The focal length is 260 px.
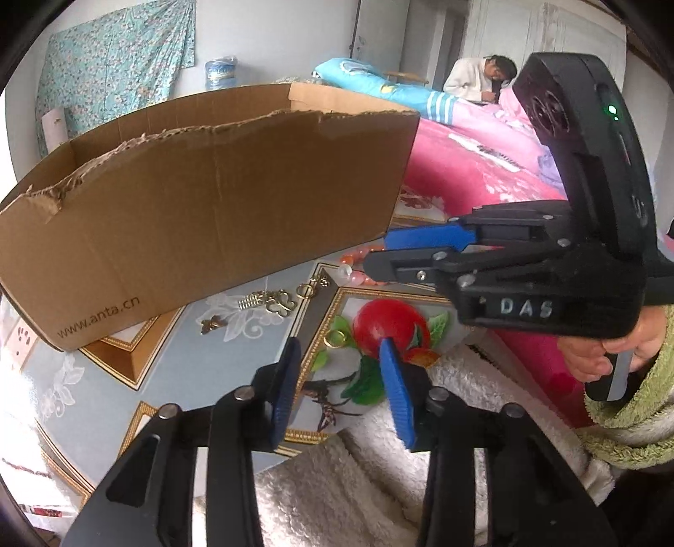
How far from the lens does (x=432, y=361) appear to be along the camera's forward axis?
6.10 inches

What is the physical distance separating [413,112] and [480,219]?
0.291ft

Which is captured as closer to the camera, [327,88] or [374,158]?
[374,158]

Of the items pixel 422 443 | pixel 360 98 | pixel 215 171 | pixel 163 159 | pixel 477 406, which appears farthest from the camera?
pixel 360 98

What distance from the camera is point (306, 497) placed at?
10.7 centimetres

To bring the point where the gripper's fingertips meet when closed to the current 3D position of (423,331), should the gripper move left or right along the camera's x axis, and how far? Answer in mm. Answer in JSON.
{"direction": "right", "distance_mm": 59}

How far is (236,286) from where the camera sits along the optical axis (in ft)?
0.58

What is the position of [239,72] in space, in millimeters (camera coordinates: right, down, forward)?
(-814, -1760, 1509)

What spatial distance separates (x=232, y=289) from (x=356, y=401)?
0.11 m

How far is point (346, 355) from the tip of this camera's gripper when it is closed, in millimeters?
23

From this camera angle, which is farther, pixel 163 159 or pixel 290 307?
pixel 290 307

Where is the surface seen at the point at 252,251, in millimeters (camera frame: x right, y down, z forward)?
(-56, -22, 164)

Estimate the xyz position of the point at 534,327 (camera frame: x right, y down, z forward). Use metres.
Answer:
(0.070, 0.015, 0.073)

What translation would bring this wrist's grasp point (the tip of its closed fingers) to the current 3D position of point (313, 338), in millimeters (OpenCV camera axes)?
(-15, -1, 27)

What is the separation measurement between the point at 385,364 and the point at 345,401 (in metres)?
0.04

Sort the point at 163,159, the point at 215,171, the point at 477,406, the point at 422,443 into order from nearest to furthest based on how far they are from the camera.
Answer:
the point at 422,443 < the point at 163,159 < the point at 215,171 < the point at 477,406

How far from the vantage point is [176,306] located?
0.16 m

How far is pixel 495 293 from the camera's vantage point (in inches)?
2.97

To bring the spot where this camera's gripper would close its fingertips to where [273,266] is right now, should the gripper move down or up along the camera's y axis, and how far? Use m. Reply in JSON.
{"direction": "up", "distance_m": 0.047}

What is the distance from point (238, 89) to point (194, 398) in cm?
32.7

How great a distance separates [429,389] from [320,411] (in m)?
0.07

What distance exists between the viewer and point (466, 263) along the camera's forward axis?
0.09 m

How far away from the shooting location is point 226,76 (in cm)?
134.7

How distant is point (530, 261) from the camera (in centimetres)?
7.5

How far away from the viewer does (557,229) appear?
87 mm

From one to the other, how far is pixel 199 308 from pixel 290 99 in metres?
0.28

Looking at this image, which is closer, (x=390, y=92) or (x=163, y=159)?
(x=163, y=159)
